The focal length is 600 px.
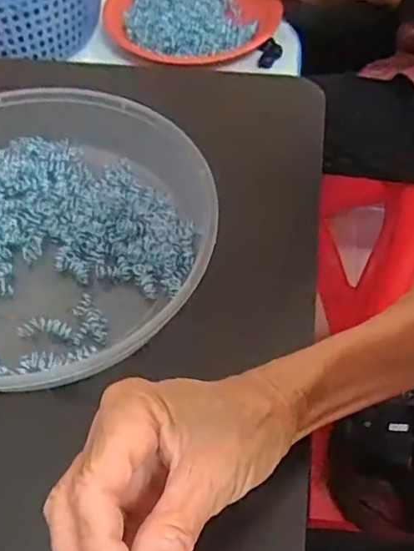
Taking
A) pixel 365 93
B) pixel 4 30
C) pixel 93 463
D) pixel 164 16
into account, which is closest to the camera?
pixel 93 463

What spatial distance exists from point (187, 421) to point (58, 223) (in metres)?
0.208

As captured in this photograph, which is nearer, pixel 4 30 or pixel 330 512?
pixel 4 30

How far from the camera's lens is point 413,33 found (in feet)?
2.691

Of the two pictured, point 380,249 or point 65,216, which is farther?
point 380,249

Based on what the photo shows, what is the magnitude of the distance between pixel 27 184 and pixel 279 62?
39.0 centimetres

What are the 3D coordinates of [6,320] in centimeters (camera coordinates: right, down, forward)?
(-12.3, 2.9, 36.2)

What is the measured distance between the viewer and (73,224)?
400mm

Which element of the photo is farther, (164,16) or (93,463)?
(164,16)

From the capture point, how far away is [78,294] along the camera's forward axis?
377 mm

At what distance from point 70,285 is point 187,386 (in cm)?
15.7

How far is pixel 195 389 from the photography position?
0.253m

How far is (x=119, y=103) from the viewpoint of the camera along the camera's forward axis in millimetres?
439

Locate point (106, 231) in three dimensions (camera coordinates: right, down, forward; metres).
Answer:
(-0.065, -0.026, 0.395)

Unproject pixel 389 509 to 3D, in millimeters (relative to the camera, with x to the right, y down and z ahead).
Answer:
(270, 346, 837)

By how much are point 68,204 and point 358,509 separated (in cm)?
66.2

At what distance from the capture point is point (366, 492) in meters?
0.854

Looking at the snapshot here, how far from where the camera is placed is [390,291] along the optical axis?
1.052 meters

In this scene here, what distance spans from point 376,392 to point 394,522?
2.064 ft

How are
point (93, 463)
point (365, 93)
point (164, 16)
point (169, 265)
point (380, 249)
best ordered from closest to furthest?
point (93, 463), point (169, 265), point (164, 16), point (365, 93), point (380, 249)

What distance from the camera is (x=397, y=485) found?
0.856m

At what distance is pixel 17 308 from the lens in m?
0.368

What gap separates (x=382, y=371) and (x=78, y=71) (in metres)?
0.374
